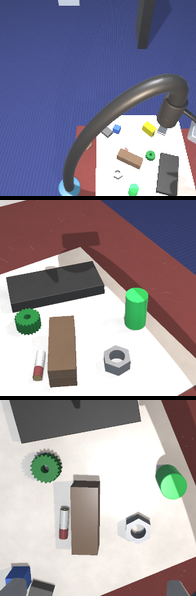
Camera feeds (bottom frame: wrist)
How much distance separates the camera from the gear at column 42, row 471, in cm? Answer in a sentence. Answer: The gear at column 42, row 471 is at a depth of 44.8 cm.
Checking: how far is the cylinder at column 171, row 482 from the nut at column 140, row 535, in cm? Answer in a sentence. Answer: Measured in 3D, the distance from the cylinder at column 171, row 482 to the nut at column 140, row 535 is 12.2 cm.
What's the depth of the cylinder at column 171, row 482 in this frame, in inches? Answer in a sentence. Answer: Along the camera's viewing axis, the cylinder at column 171, row 482 is 15.2 in out.
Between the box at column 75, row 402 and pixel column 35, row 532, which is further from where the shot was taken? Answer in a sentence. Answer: Of pixel column 35, row 532 and the box at column 75, row 402, the one with the larger depth is pixel column 35, row 532.
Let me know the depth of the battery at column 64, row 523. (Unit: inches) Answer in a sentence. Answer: The battery at column 64, row 523 sits 18.7 in from the camera.
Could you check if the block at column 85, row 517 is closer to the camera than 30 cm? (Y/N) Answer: N.
